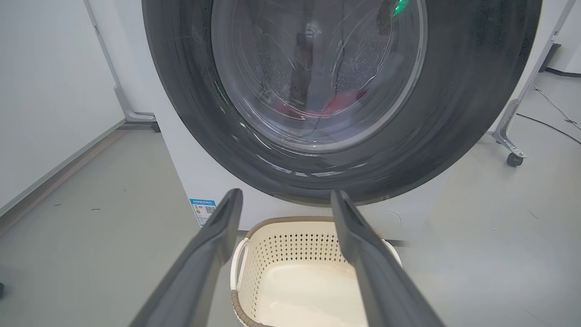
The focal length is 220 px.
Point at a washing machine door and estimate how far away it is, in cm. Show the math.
Pixel: (454, 114)
Edge pixels: (172, 103), (505, 103)
Apparent span = 505 − 172 = 333 px
True span ≈ 46.7 cm
Depth = focal length × true span ÷ apparent span = 220 × 46.7 ÷ 333 = 30.9 cm
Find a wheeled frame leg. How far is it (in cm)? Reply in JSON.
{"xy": [504, 134], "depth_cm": 96.6}
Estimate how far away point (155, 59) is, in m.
0.34
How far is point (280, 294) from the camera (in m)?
0.49
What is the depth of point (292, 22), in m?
0.35
